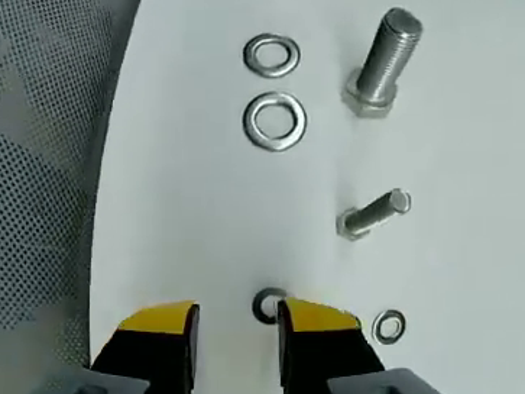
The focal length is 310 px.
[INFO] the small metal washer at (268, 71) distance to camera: 0.18 metres
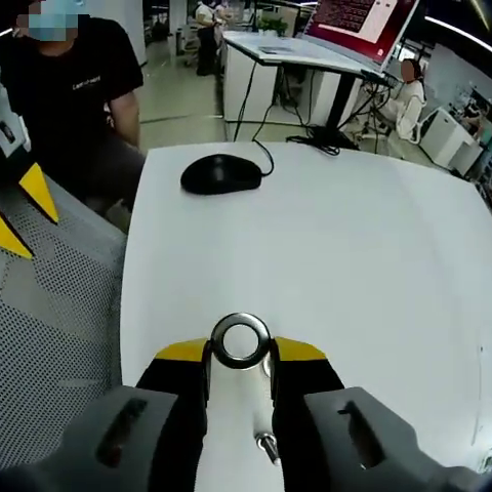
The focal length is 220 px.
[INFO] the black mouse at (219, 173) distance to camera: 0.28 metres
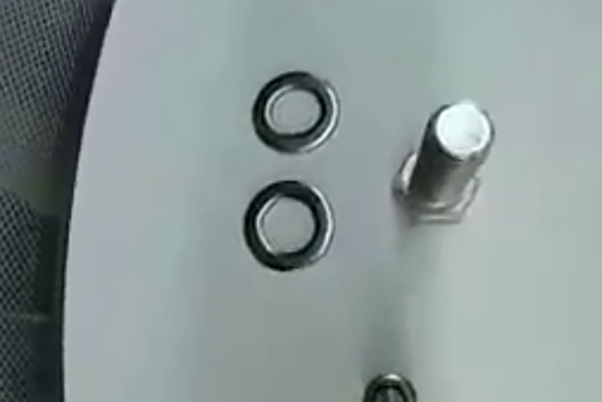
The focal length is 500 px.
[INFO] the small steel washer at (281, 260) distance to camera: 0.19 metres
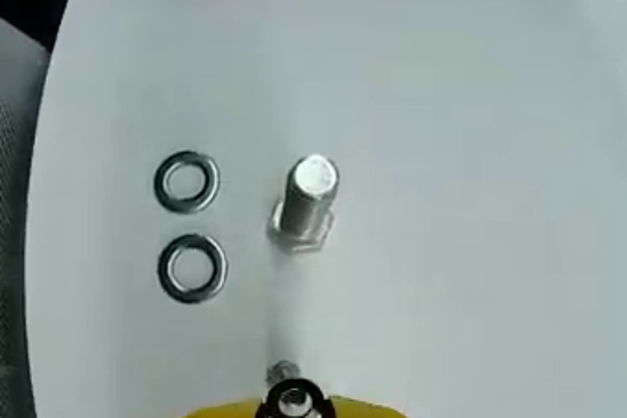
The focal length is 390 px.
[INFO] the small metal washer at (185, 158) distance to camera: 0.21 metres
